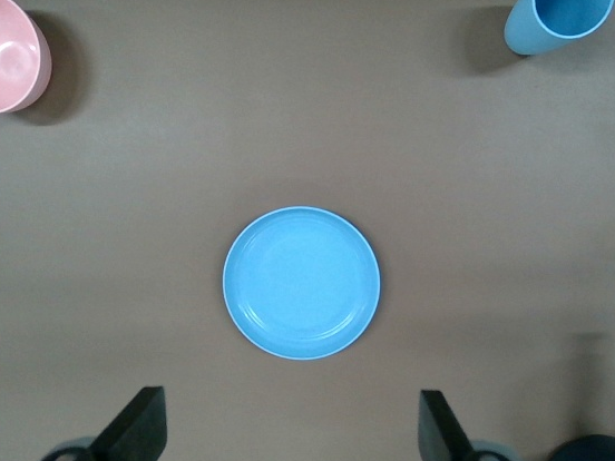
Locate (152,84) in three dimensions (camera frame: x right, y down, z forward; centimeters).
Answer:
(-19.4, -18.3, 55.1)

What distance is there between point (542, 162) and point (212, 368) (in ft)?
1.68

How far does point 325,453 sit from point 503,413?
0.25 metres

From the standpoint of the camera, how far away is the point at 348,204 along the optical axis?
0.55 metres

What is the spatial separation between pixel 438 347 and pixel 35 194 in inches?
22.57

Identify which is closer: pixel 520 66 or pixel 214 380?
pixel 520 66

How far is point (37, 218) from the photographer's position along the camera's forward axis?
1.913ft

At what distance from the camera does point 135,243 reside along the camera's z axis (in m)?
0.58

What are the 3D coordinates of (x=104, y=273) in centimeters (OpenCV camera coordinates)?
(-27.3, 5.8, 58.7)

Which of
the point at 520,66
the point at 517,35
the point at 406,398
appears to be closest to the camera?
the point at 517,35

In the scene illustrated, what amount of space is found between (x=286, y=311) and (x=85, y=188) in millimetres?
309

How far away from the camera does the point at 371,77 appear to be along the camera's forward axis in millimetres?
533

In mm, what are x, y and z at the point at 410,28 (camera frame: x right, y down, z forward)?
(125, -245, 523)

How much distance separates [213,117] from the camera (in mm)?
552

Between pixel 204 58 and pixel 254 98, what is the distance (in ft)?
0.26

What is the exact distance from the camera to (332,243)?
55.6cm

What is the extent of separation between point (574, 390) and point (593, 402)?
0.03 meters

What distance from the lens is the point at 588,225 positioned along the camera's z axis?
538 mm

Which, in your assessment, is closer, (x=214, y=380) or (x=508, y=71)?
(x=508, y=71)

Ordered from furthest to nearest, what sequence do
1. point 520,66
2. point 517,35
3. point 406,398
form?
1. point 406,398
2. point 520,66
3. point 517,35

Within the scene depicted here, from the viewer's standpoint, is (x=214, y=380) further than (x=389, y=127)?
Yes

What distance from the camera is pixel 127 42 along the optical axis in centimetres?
54.7

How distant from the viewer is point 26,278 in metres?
0.59
